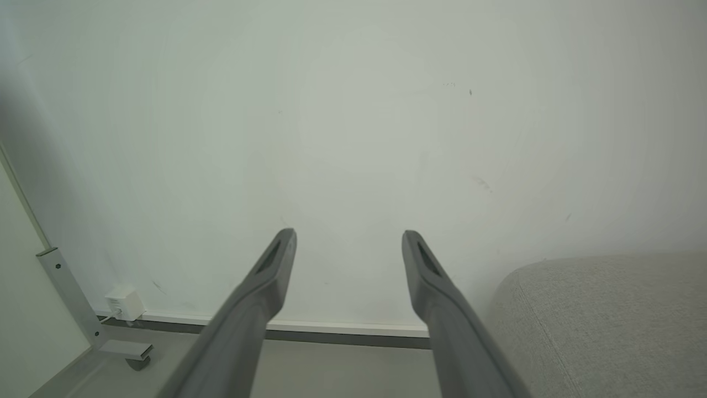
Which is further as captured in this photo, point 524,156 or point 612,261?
point 524,156

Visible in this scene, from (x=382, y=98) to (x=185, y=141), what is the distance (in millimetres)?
446

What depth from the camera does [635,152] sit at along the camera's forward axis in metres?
0.43

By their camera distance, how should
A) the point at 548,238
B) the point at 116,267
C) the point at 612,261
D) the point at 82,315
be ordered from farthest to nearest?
the point at 116,267 > the point at 82,315 > the point at 548,238 > the point at 612,261

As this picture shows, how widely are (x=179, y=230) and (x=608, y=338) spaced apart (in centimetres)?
84.8

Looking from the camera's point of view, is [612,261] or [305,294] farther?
[305,294]

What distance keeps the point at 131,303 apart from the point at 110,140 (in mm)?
496

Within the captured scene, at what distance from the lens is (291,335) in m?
0.77

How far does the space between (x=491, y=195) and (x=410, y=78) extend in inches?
10.43

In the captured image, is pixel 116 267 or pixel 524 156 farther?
pixel 116 267

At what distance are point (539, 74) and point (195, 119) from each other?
2.170ft

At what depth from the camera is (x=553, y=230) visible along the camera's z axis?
0.52 metres

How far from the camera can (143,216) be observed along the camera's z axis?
711 mm

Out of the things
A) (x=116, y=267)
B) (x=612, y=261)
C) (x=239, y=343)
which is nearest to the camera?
(x=239, y=343)

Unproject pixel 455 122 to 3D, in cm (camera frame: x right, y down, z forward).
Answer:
(18.6, -17.7, 47.8)

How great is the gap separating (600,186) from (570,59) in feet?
0.74

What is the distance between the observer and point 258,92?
527 mm

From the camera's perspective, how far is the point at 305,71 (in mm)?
495

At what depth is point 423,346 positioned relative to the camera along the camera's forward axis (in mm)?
689

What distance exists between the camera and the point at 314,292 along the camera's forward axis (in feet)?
2.29

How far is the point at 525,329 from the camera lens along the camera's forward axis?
13.45 inches

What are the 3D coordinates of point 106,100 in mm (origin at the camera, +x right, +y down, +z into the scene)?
(-567, -282, 601)

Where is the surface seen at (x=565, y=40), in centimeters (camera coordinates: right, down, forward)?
(33.4, -28.3, 39.9)
